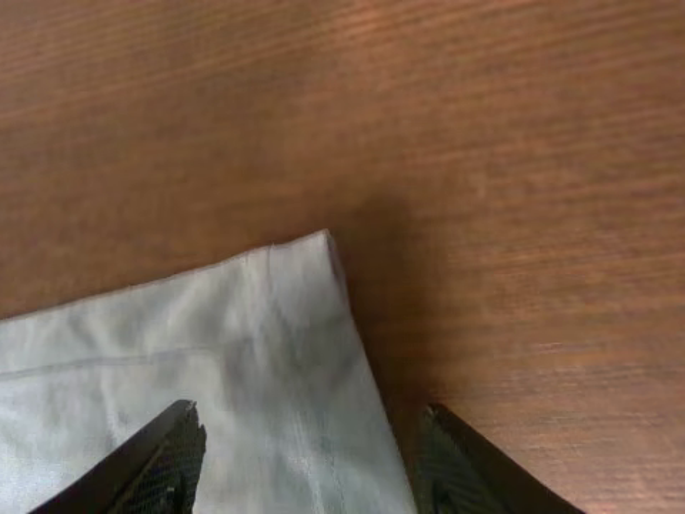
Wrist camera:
Query: Range to point (318, 183)? Roughly is fine. Spell it out.
Result: Twelve centimetres.
Query: Farther one, point (16, 112) or point (682, 324)?
Result: Point (16, 112).
Query: Find the depth of point (19, 194). Roughly is fine. Spell it out.
Result: Thirteen centimetres.
